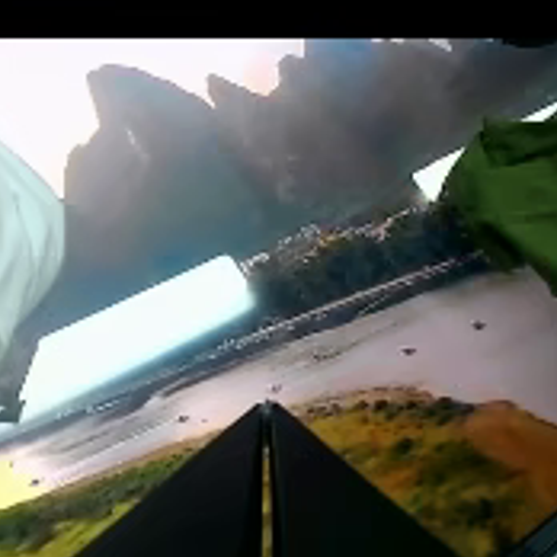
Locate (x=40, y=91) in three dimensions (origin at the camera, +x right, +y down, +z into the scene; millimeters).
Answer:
(-232, -182, 749)

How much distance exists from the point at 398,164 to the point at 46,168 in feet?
1.234

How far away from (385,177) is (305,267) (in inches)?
5.99

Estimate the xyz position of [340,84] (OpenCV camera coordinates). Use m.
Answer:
(0.069, -0.216, 0.876)

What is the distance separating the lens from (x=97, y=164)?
0.739 meters

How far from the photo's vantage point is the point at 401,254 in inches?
31.60

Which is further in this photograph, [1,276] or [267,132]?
[267,132]

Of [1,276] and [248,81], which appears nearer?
[1,276]

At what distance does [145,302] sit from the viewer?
71.3 cm

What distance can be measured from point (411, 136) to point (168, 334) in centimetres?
37.2

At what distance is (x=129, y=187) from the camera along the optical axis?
0.748 meters

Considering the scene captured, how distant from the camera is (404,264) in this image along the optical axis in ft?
2.615

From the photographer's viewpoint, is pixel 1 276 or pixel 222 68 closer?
pixel 1 276

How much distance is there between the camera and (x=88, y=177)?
732mm

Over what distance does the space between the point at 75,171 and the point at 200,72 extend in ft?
0.604

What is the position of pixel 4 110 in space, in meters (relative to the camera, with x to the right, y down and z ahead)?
(-0.258, -0.159, 0.724)

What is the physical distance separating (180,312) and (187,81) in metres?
0.254

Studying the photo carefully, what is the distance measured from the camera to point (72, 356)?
0.669 metres

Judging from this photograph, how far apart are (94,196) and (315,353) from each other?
25.7 centimetres

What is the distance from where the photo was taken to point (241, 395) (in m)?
0.686

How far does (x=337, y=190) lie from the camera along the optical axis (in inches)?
32.46
